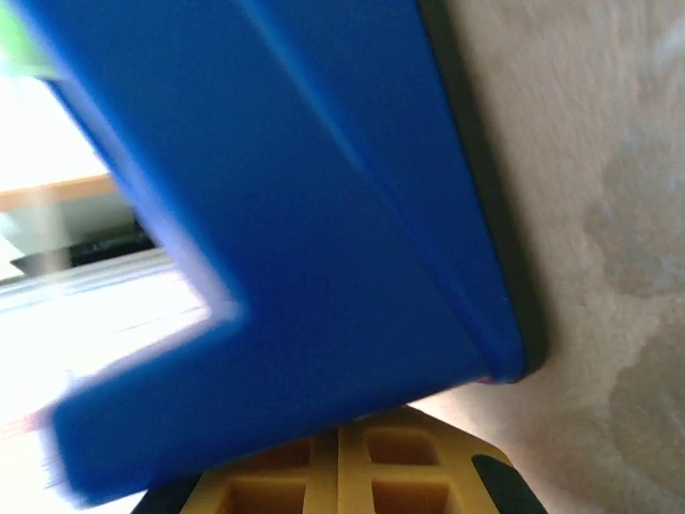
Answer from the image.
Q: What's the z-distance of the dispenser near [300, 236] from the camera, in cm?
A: approximately 5.3 cm
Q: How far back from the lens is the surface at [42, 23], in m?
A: approximately 0.048 m
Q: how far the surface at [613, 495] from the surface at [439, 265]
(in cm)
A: approximately 4.5 cm
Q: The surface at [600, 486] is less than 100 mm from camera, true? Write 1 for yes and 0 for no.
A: 1
